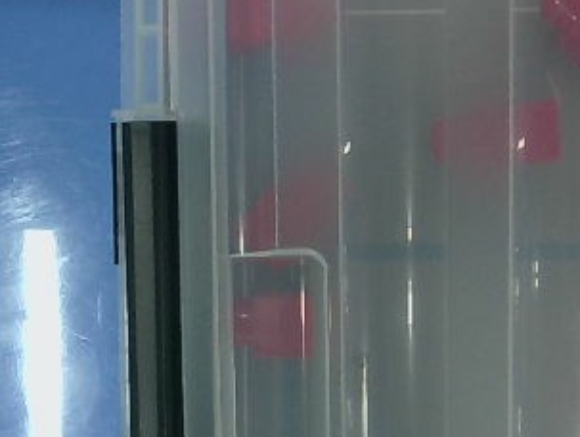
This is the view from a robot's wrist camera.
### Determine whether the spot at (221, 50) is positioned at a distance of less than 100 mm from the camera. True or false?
false

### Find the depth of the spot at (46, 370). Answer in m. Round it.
It's roughly 0.48 m from the lens.

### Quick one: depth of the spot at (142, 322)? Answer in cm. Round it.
It's roughly 27 cm from the lens.

